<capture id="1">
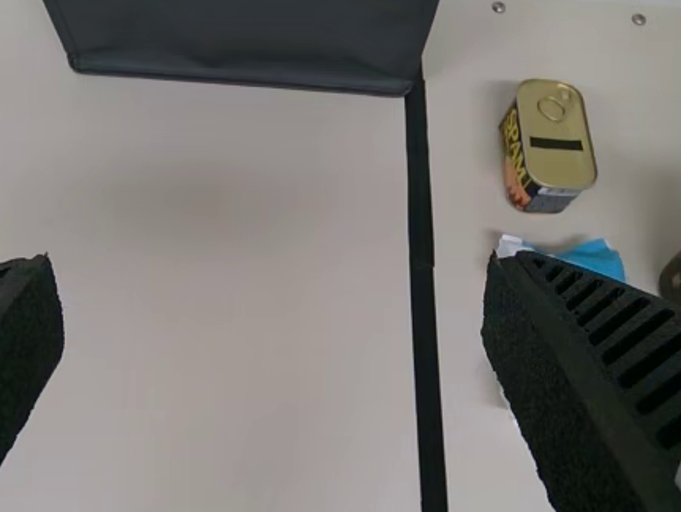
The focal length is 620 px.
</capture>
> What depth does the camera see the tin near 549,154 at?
Approximately 47.4cm.
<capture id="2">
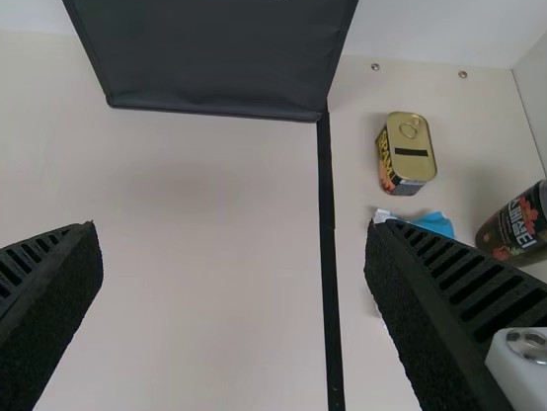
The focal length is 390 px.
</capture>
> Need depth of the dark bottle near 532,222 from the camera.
Estimated at 39.5cm.
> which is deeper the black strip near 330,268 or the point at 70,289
The black strip near 330,268 lies farther out.
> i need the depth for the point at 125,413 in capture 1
About 41.3cm.
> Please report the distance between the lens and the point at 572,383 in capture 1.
Somewhere near 8.1cm.
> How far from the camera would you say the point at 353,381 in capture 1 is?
Around 43.8cm.
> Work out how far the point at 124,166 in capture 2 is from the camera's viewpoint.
48.4cm, roughly.
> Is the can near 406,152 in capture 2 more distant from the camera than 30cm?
yes
